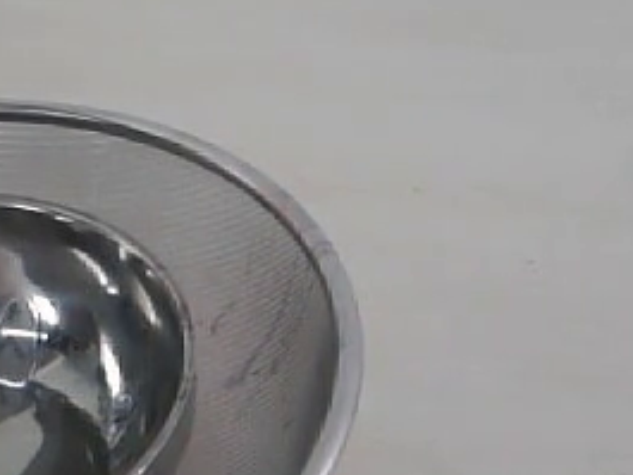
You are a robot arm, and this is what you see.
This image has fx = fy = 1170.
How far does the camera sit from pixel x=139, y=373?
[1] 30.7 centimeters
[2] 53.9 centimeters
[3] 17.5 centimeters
1

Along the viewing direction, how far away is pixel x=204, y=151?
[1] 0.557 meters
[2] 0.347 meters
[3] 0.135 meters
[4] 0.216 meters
2

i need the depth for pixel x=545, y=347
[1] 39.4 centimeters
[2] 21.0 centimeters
1

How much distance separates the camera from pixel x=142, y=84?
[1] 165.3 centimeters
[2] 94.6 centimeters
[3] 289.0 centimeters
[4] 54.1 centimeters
4

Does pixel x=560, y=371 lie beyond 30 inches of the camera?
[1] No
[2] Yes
1

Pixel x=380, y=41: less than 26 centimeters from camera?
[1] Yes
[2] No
2

